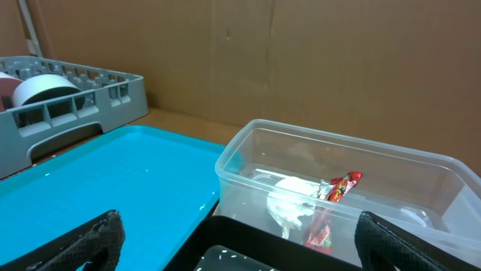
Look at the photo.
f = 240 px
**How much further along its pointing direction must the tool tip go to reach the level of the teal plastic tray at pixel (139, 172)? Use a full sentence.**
To be level with the teal plastic tray at pixel (139, 172), the gripper must still advance 29.2 centimeters.

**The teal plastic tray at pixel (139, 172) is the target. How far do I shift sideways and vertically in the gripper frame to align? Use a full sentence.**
Aligning the claw with the teal plastic tray at pixel (139, 172) in the end effector's frame takes 17.8 centimeters left and 17.0 centimeters down.

